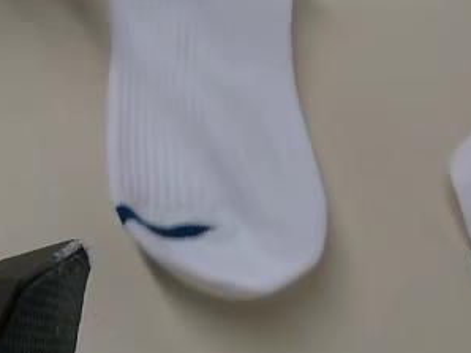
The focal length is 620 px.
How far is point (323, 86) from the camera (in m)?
0.26
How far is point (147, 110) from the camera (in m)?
0.24
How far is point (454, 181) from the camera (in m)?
0.23
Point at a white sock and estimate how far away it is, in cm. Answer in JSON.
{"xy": [215, 182], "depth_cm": 21.8}
